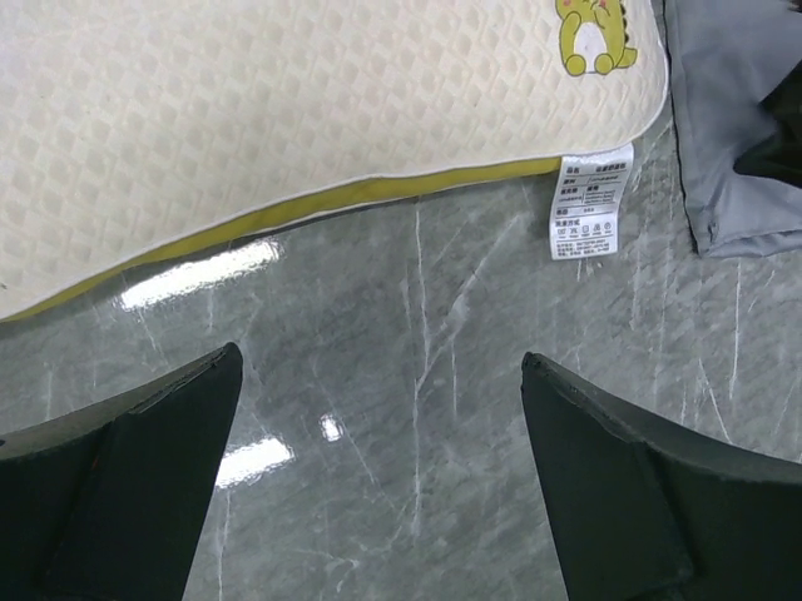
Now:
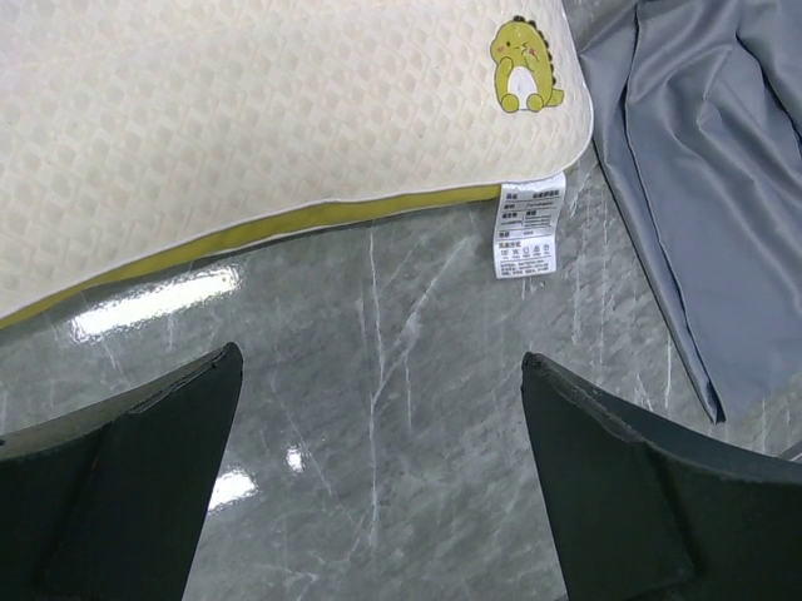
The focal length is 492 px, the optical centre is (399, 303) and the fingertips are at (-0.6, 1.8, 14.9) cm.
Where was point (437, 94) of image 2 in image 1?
[495, 56]
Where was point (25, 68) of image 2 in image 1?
[57, 36]
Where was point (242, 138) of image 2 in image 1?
[282, 109]
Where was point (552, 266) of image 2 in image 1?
[613, 246]
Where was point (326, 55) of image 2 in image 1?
[373, 14]
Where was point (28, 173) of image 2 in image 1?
[61, 150]
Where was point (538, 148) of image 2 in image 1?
[605, 116]
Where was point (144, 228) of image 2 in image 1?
[181, 207]
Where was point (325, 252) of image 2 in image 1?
[368, 230]
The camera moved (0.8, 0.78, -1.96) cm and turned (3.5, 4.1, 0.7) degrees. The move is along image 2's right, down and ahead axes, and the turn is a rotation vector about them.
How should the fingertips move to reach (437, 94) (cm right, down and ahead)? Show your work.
In image 1: (495, 56)
Lens distortion: small
With the camera's turn undone = (495, 56) rotated by (-3.5, -4.1, -0.7) degrees = (454, 94)
Disparity in x = 454 - 437 = 17 px
Pixels from centre = 454 - 399 = 55 px
Depth = (focal length * move right - pixels from centre * move ahead) / disparity = (492 * 0.8 - 55 * (-1.96)) / 17 = (393.6 - (-107.8)) / 17 = 501.4 / 17 = 29.5 cm
Right of the camera = (x - centre x) * depth / focal length = (437 - 399) * 29.5 / 492 = 2.3 cm
Down from the camera = (y - centre y) * depth / focal length = (94 - 303) * 29.5 / 492 = -12.5 cm
Offset = (right, down, depth) - fingertips = (2.3, -12.5, 29.5) - (-0.6, 1.8, 14.9) = (2.9, -14.3, 14.6) cm
Between the fingers? no
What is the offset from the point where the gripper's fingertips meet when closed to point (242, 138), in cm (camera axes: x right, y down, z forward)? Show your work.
In image 1: (282, 109)
Lens distortion: small
With the camera's turn undone = (282, 109) rotated by (-3.5, -4.1, -0.7) degrees = (245, 141)
Disparity in x = 245 - 242 = 3 px, too small to triangulate
Depth by eye ~ 27.1 cm
Right of the camera = (x - centre x) * depth / focal length = (242 - 399) * 27.1 / 492 = -8.6 cm
Down from the camera = (y - centre y) * depth / focal length = (138 - 303) * 27.1 / 492 = -9.1 cm
Offset = (right, down, depth) - fingertips = (-8.6, -9.1, 27.1) - (-0.6, 1.8, 14.9) = (-8.0, -10.9, 12.2) cm
Between the fingers? no
